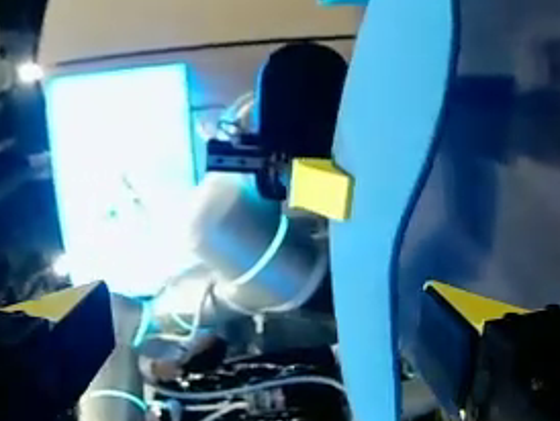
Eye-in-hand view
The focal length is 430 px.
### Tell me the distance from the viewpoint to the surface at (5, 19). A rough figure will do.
4.1 meters.

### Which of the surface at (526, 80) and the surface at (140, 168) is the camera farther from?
The surface at (140, 168).

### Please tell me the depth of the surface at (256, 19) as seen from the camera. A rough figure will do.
1.8 meters.

